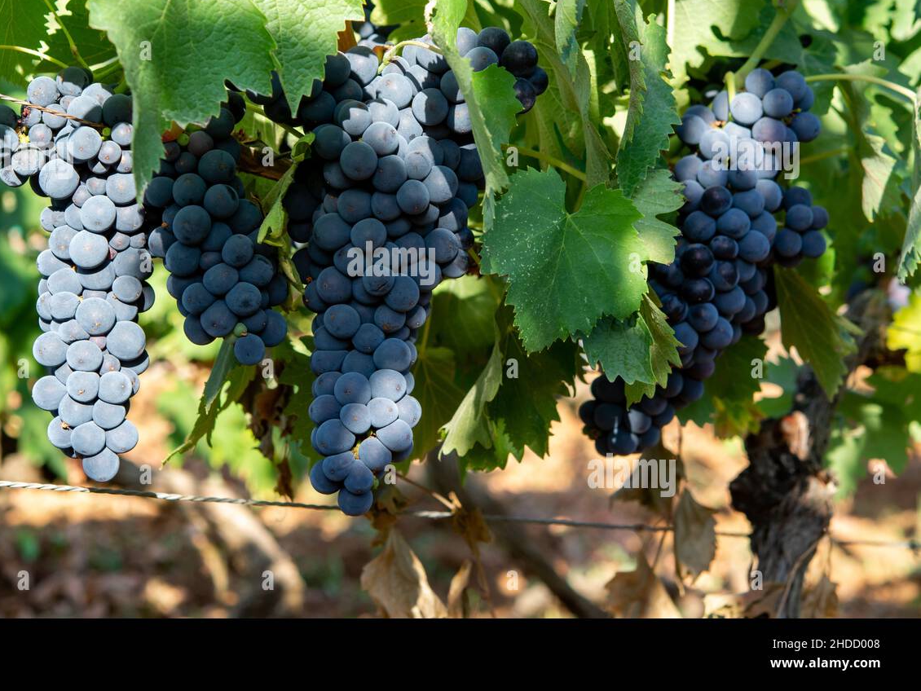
Operator: How long is the grape bunch at [388, 218] in actual size in meters?
Robot: 0.227 m
Operator: Work out how far the grape bunch at [388, 218] is from the green grape leaf at [641, 72]. (in meters)
Robot: 0.141 m
